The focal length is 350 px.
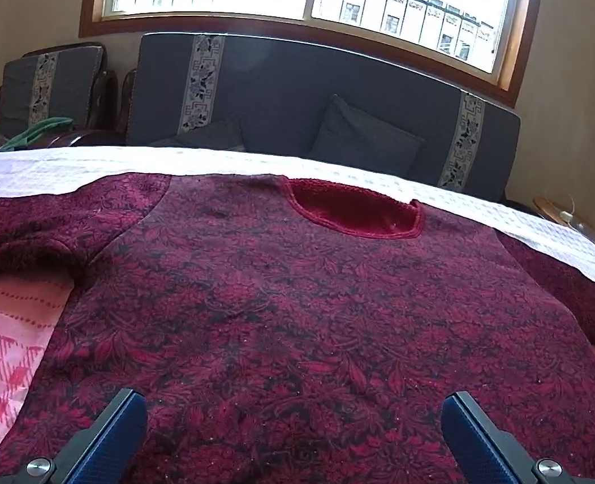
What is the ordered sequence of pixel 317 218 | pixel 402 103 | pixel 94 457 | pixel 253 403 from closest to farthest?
1. pixel 94 457
2. pixel 253 403
3. pixel 317 218
4. pixel 402 103

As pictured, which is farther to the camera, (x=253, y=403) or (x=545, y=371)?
(x=545, y=371)

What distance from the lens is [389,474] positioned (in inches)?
4.67

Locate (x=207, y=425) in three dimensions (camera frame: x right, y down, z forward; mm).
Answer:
(-38, 76, 128)

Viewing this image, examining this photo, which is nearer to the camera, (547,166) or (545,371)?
(545,371)

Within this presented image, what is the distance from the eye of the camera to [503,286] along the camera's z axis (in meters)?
0.284

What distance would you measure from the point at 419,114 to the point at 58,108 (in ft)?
4.732

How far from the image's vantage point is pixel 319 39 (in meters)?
1.279

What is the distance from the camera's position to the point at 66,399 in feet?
0.414

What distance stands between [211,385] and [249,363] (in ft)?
0.077

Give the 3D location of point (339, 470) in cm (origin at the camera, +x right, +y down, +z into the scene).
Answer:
(1.8, 9.2, 11.9)

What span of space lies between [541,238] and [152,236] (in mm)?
580

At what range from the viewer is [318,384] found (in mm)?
157

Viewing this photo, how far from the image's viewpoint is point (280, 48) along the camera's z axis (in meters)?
1.144

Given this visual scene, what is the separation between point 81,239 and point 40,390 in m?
0.114

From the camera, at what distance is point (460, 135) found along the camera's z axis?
4.112ft

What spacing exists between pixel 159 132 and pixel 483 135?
1.292m

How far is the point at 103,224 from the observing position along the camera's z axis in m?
0.238

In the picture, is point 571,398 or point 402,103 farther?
point 402,103

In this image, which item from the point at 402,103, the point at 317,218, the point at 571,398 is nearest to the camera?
the point at 571,398

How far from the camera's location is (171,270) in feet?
0.720

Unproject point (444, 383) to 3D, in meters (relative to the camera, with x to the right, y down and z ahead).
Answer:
(0.084, 0.077, 0.172)

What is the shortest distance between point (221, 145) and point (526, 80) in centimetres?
148.3
